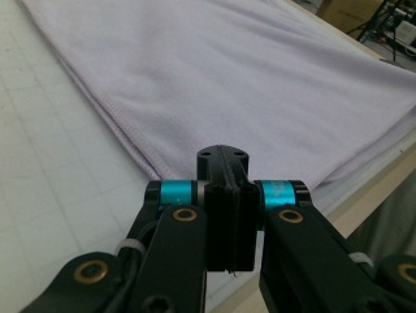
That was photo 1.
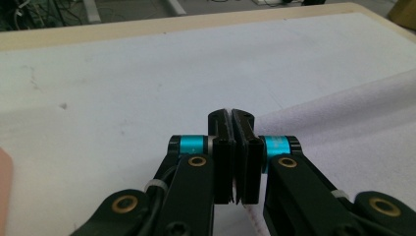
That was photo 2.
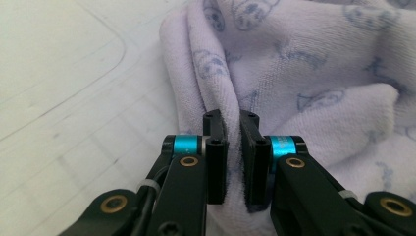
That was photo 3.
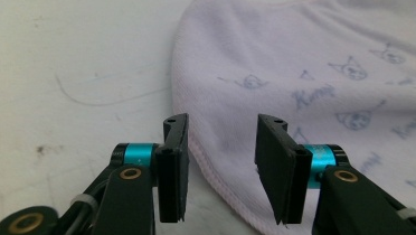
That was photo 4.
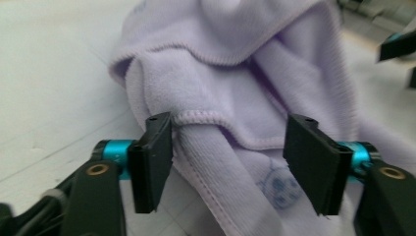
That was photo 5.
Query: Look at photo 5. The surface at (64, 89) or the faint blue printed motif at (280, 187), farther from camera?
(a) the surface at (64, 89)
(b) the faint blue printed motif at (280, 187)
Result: a
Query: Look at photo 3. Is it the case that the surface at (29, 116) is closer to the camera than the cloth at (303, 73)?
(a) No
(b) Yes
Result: a
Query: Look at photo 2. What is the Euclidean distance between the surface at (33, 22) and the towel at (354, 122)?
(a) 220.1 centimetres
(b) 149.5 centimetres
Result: b
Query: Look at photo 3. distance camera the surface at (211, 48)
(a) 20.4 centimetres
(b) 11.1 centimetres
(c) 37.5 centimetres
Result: b
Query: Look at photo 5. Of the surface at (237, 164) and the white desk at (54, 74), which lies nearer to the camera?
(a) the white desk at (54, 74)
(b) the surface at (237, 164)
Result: b
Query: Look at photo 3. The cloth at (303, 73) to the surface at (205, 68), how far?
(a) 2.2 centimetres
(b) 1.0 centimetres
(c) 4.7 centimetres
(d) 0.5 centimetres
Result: c
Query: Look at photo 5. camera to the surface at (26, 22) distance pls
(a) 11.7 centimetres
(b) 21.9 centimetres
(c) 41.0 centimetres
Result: b
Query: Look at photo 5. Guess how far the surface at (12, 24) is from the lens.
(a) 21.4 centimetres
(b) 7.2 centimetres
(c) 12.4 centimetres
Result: a
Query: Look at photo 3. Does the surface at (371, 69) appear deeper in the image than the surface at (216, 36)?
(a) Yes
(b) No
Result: b
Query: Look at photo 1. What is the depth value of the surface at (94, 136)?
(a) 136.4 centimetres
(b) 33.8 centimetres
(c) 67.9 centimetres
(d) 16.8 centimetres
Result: d
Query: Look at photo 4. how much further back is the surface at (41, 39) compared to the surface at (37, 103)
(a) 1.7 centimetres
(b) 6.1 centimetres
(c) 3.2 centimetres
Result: c
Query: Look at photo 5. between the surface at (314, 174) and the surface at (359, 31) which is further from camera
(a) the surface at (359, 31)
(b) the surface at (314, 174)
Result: a
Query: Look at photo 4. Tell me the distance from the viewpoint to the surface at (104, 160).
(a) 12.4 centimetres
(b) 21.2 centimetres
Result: a
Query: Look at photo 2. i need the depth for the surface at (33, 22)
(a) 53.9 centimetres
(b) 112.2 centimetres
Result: b
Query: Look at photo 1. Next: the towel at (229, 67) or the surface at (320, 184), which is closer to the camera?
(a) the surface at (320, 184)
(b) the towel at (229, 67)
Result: a
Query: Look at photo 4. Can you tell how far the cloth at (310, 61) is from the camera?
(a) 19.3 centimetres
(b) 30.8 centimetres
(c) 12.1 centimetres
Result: a
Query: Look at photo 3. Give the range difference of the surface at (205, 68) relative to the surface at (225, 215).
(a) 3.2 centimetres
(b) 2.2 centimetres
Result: b
